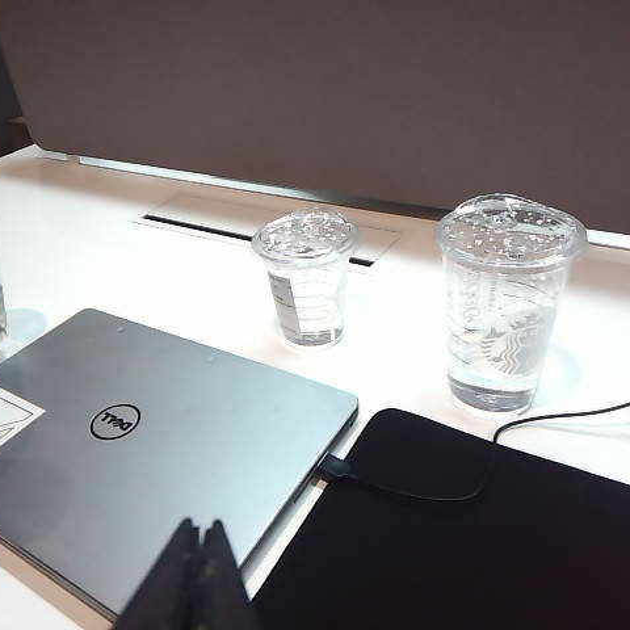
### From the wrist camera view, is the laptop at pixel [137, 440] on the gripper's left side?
yes

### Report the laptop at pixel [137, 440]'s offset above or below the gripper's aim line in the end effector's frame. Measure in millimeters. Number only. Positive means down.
241

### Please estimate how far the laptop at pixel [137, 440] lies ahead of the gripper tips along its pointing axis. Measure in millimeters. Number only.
275

